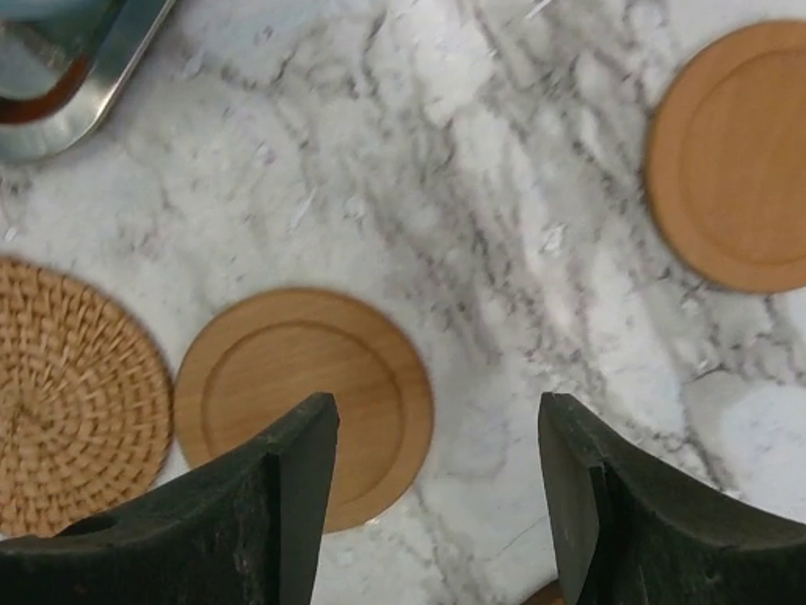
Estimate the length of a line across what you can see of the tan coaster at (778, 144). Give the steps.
True size ≈ 8.8 cm
Edges: (775, 22), (775, 290)
Size in pixels = 290 - 22 = 268 px
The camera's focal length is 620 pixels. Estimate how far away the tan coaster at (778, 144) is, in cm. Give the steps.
Depth = focal length · true size / size in pixels = 620 · 8.8 / 268 = 20.4 cm
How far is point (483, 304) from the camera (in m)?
0.217
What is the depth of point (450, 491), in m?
0.230
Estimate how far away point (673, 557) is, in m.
0.060
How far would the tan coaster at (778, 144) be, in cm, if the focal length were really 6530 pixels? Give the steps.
Depth = focal length · true size / size in pixels = 6530 · 8.8 / 268 = 214.4 cm
